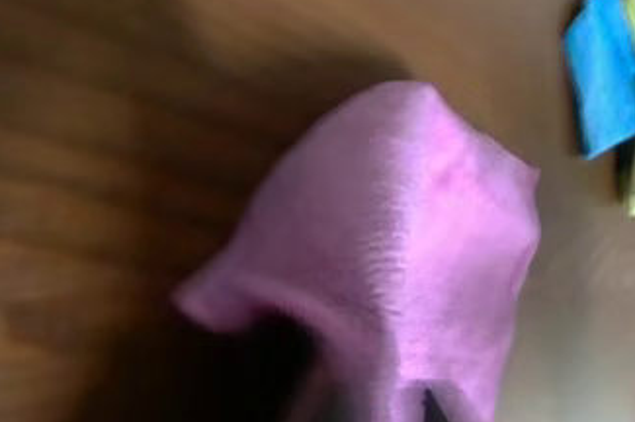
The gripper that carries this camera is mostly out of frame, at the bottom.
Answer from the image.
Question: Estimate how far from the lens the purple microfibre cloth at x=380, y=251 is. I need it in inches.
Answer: 6.3

